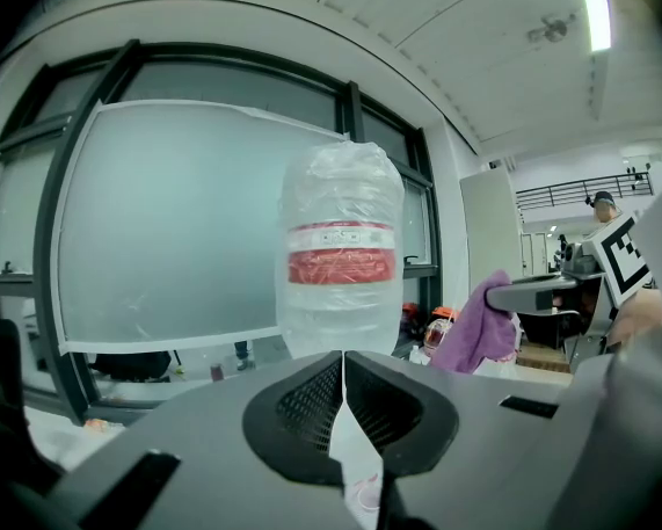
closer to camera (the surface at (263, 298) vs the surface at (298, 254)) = the surface at (298, 254)
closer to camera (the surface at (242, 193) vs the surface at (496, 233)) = the surface at (242, 193)
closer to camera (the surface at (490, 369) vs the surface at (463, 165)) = the surface at (490, 369)
